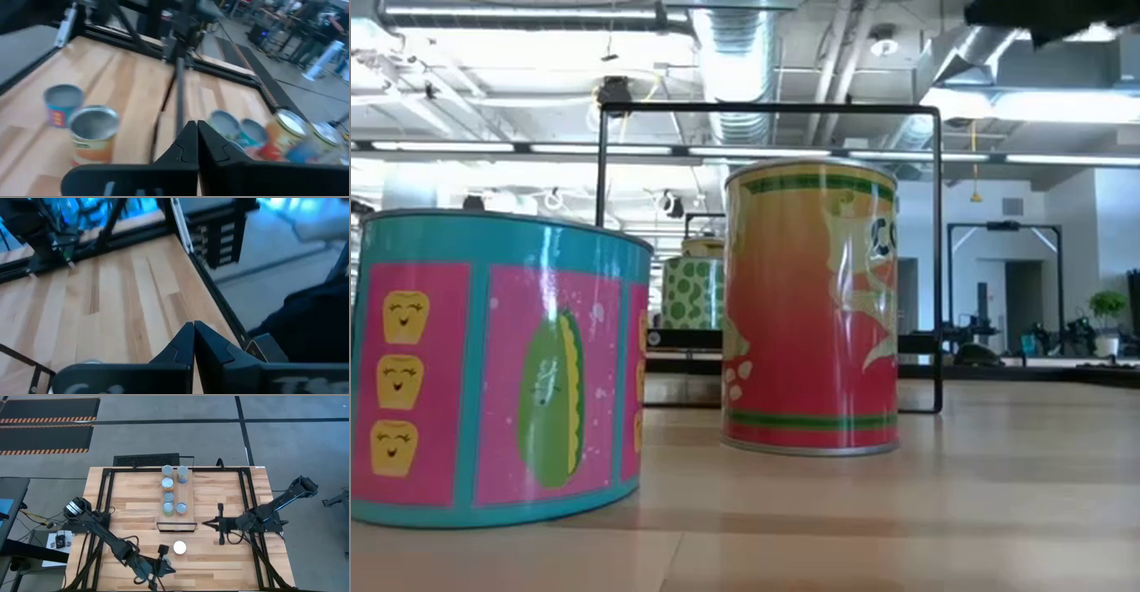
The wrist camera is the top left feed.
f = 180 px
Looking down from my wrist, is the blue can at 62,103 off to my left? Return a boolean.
true
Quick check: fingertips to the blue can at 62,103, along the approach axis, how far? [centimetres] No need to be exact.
20
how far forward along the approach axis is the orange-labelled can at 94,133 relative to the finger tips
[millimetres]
118
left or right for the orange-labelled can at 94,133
left
